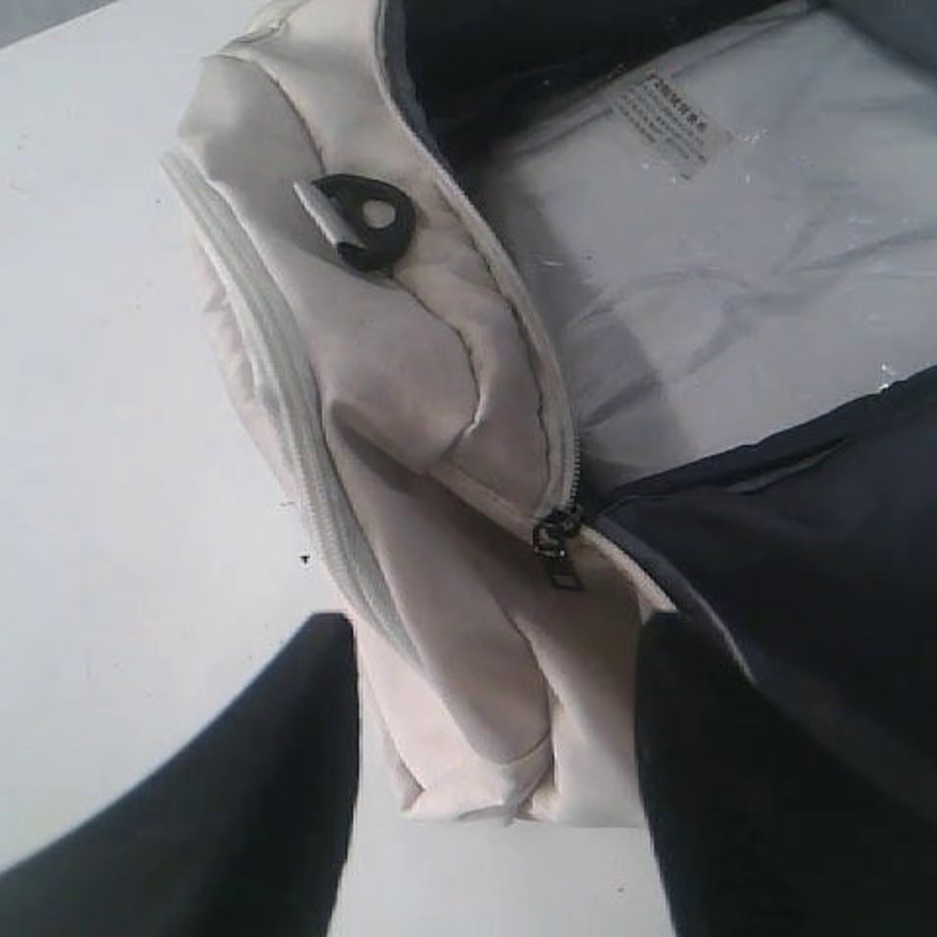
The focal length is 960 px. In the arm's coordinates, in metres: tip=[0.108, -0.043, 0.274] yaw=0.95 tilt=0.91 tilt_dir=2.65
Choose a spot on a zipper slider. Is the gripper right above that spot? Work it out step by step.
Zipper slider: pixel (557, 528)
Spot straight below the gripper: (614, 901)
Error right in the image ~ -0.003 m
Error up in the image ~ 0.083 m
Image right, in the arm's axes = (cos(yaw), sin(yaw)) = (cos(0.95), sin(0.95)) = (0.582, 0.813)
Image up, in the arm's axes = (-sin(yaw), cos(yaw)) = (-0.813, 0.582)
Move = error right * image right + error up * image up = -0.003 * (0.582, 0.813) + 0.083 * (-0.813, 0.582) = (-0.069, 0.046) m
New position = tip + move = (0.108, -0.043) + (-0.069, 0.046) = (0.039, 0.003) m
Distance to move = sqrt((-0.069)**2 + 0.046**2) = 0.083 m
Lined up (within 0.02 m)? 0.083 >= 0.02, so no
